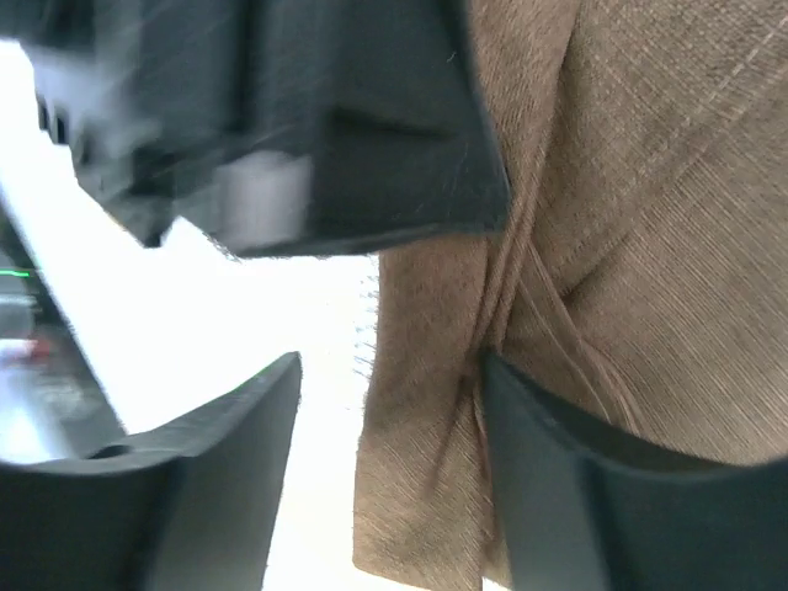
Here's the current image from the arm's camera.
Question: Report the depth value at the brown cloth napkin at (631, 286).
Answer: The z-distance from the camera to the brown cloth napkin at (631, 286) is 13.0 cm.

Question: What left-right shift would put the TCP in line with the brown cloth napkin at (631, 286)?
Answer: The off-center distance of the brown cloth napkin at (631, 286) from the gripper centerline is 6.5 cm right.

